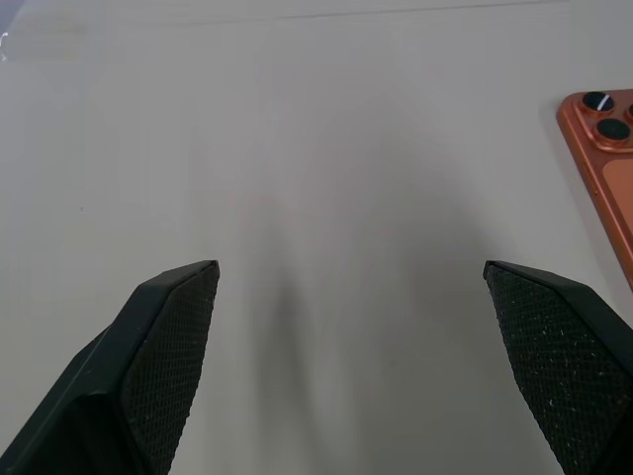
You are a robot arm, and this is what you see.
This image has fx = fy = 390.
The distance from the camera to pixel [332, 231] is 167 mm.
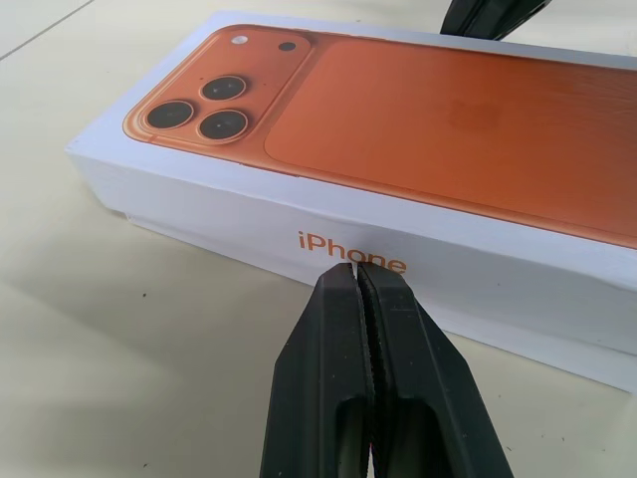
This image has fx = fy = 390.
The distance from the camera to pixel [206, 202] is 107 mm.
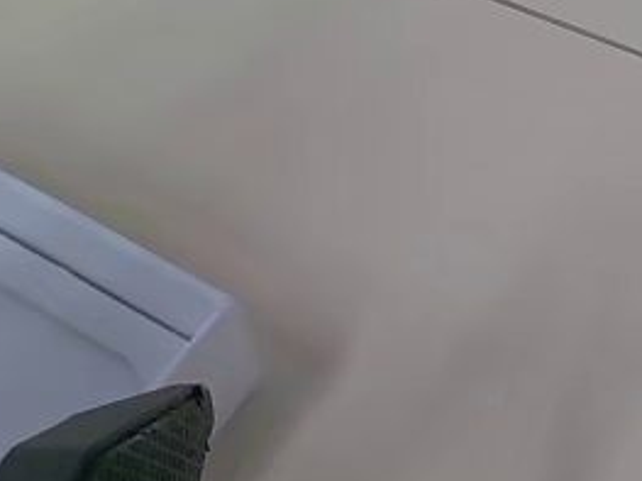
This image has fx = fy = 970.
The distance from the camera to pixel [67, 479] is 73 mm.
